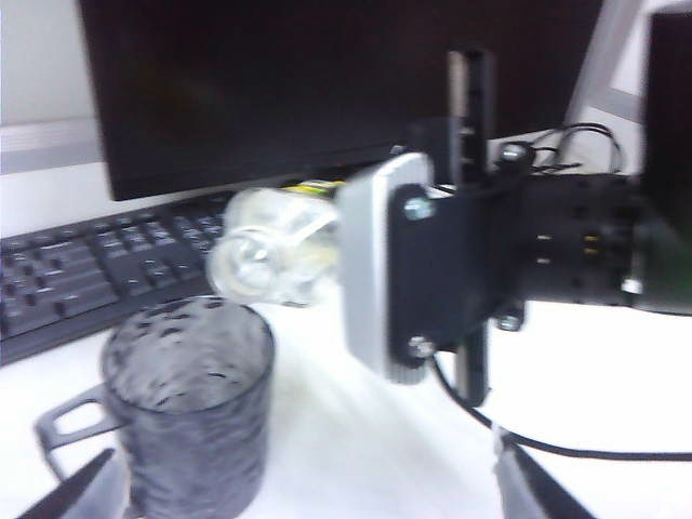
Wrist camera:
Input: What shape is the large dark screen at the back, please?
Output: Rectangular and flat
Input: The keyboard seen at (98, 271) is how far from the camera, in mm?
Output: 375 mm
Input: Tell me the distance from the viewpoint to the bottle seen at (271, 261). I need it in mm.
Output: 203 mm
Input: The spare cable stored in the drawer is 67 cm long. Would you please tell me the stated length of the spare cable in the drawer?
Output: 67 cm
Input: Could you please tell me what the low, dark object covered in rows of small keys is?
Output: It is a computer keyboard.
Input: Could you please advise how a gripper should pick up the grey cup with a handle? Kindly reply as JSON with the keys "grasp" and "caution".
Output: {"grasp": "Grip the handle, or close gently around the sides of the cup", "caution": "Keep it upright and avoid squeezing too hard"}
